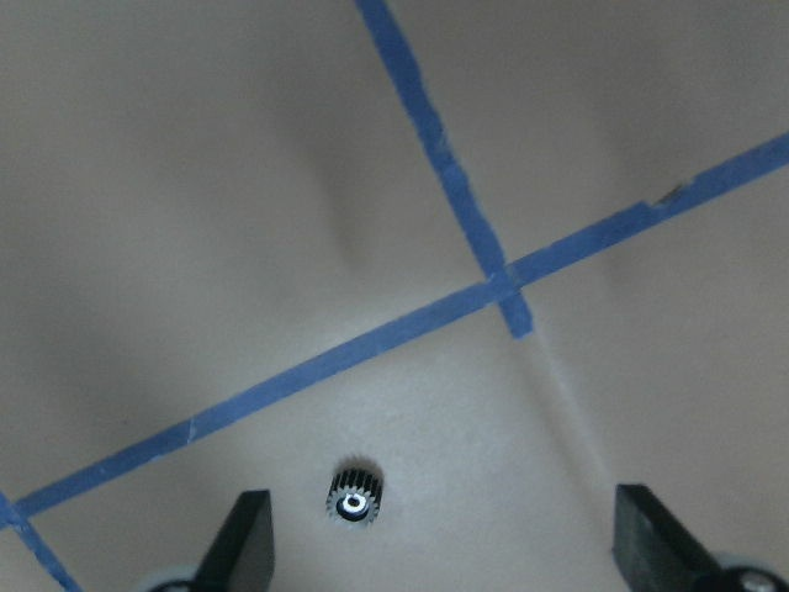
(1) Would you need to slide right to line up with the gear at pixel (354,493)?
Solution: no
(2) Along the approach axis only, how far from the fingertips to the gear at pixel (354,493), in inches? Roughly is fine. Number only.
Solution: 3
